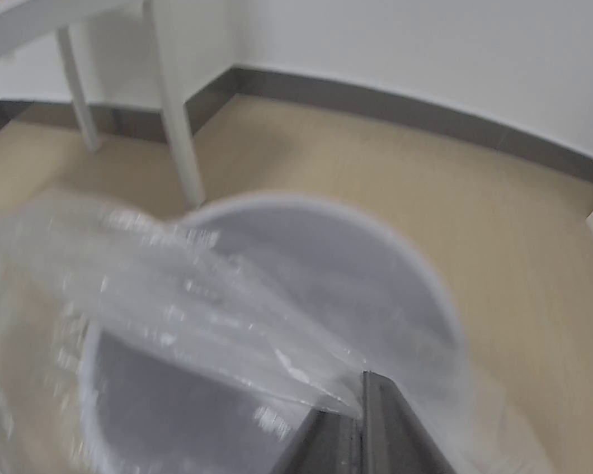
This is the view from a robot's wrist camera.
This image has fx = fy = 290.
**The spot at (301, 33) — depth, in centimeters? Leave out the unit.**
63.5

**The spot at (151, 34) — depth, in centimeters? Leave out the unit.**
30.7

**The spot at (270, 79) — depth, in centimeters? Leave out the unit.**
75.2

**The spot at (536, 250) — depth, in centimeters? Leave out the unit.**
48.1

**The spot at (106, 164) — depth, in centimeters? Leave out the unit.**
62.5

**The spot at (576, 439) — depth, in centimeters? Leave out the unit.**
25.2

